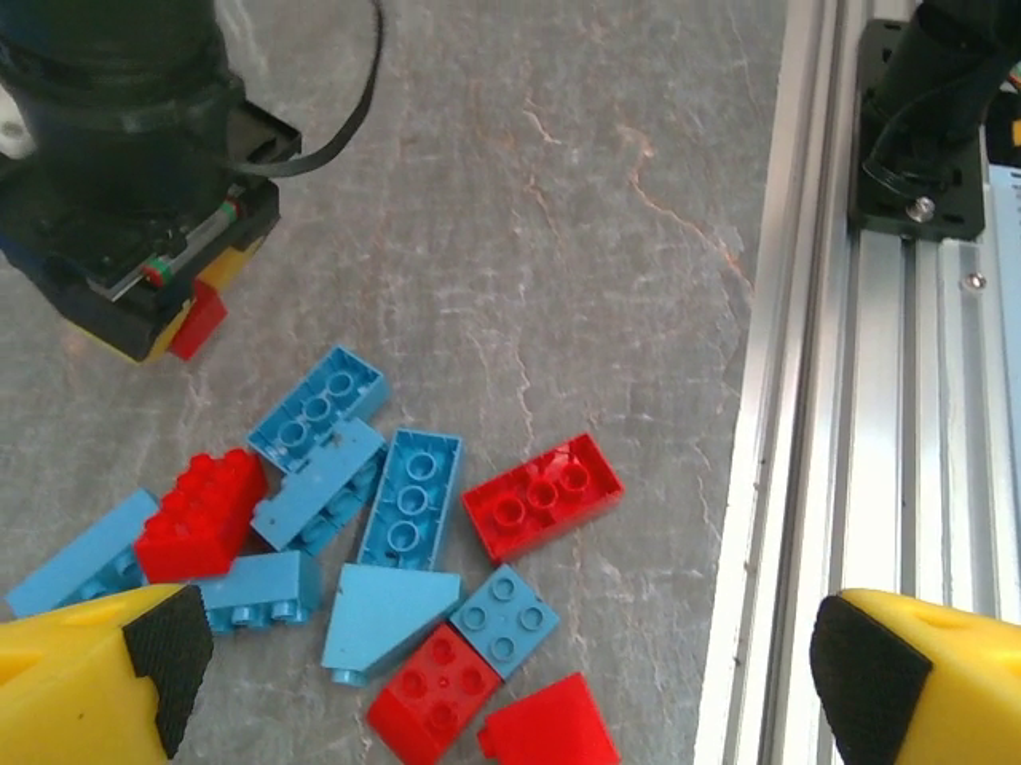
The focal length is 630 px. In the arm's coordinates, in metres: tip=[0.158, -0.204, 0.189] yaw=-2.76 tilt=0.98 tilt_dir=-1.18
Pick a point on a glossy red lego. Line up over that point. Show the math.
Glossy red lego: at (554, 493)
Going straight down, the gripper lands at: (522, 694)
Error right in the picture ≈ 0.015 m
Error up in the picture ≈ 0.079 m
Picture right, in the arm's axes = (cos(yaw), sin(yaw)) = (cos(-2.76), sin(-2.76)) = (-0.928, -0.372)
Picture up, in the arm's axes = (-sin(yaw), cos(yaw)) = (0.372, -0.928)
Move = error right × picture right + error up × picture up = 0.015 × (-0.928, -0.372) + 0.079 × (0.372, -0.928) = (0.015, -0.079) m
Goal = tip + move = (0.158, -0.204) + (0.015, -0.079) = (0.173, -0.283) m
Length of the move = √(0.015² + (-0.079)²) = 0.080 m
Lined up already (within 0.02 m)? 0.080 ≥ 0.02, so no
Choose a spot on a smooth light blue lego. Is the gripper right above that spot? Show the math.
Smooth light blue lego: at (406, 529)
Going straight down, the gripper lands at: (522, 694)
Error right in the picture ≈ -0.050 m
Error up in the picture ≈ 0.064 m
Picture right, in the arm's axes = (cos(yaw), sin(yaw)) = (cos(-2.76), sin(-2.76)) = (-0.928, -0.372)
Picture up, in the arm's axes = (-sin(yaw), cos(yaw)) = (0.372, -0.928)
Move = error right × picture right + error up × picture up = -0.050 × (-0.928, -0.372) + 0.064 × (0.372, -0.928) = (0.070, -0.041) m
Goal = tip + move = (0.158, -0.204) + (0.070, -0.041) = (0.228, -0.245) m
Length of the move = √(0.070² + (-0.041)²) = 0.081 m
Lined up (within 0.02 m)? 0.081 ≥ 0.02, so no
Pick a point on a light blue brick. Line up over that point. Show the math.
Light blue brick: at (504, 620)
Going straight down, the gripper lands at: (522, 694)
Error right in the picture ≈ -0.008 m
Error up in the picture ≈ 0.027 m
Picture right, in the arm's axes = (cos(yaw), sin(yaw)) = (cos(-2.76), sin(-2.76)) = (-0.928, -0.372)
Picture up, in the arm's axes = (-sin(yaw), cos(yaw)) = (0.372, -0.928)
Move = error right × picture right + error up × picture up = -0.008 × (-0.928, -0.372) + 0.027 × (0.372, -0.928) = (0.017, -0.022) m
Goal = tip + move = (0.158, -0.204) + (0.017, -0.022) = (0.175, -0.226) m
Length of the move = √(0.017² + (-0.022)²) = 0.028 m
Lined up already (within 0.02 m)? 0.028 ≥ 0.02, so no
